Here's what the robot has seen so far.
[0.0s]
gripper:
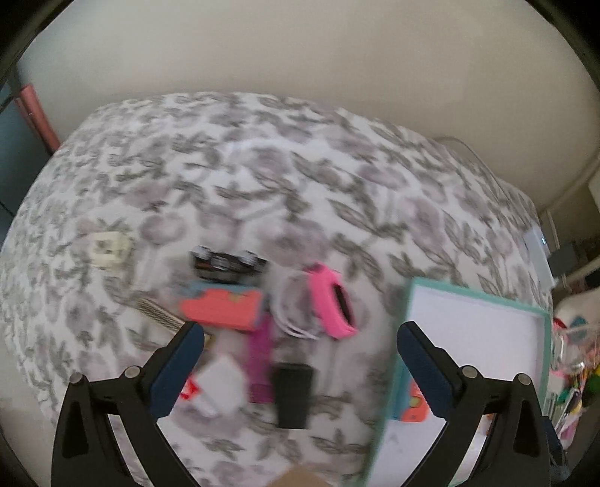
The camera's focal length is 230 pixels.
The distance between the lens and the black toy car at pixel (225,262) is 196 mm.
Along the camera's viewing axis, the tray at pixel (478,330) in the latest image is 202 mm out.
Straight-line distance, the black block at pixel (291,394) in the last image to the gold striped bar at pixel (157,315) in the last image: 140 mm.
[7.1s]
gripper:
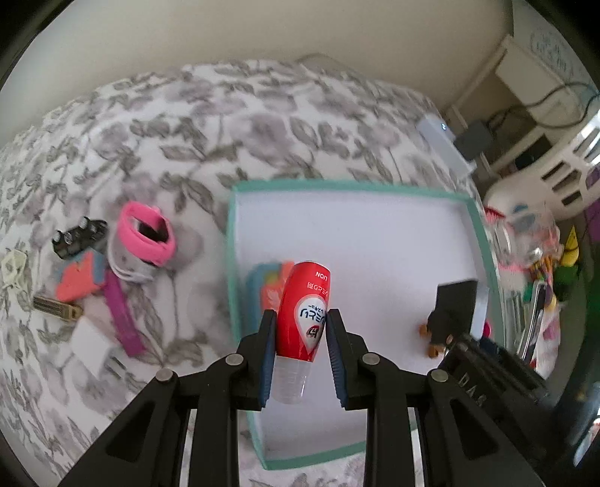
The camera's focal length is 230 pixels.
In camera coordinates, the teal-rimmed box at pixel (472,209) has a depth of 237 mm.
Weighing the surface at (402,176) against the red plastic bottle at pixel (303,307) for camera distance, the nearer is the red plastic bottle at pixel (303,307).
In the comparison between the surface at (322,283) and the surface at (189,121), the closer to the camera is the surface at (322,283).
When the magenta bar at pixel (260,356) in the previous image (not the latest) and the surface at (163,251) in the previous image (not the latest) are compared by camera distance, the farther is the surface at (163,251) in the previous image (not the latest).
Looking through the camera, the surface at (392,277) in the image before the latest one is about 228 mm away.
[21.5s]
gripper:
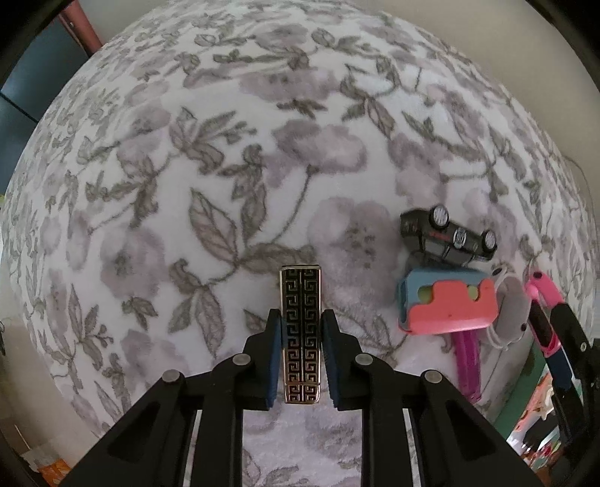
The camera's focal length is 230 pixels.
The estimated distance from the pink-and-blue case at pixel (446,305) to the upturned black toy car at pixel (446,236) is 40 mm.
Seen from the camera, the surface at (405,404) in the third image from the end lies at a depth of 157 mm.
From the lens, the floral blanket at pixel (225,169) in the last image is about 147 mm away.
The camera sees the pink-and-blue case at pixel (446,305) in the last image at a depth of 112 mm.
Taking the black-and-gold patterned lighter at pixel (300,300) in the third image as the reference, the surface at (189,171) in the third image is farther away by 34 mm.
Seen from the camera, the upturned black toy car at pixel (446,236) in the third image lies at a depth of 112 mm.
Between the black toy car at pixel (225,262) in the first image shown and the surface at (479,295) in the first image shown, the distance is 267 mm.
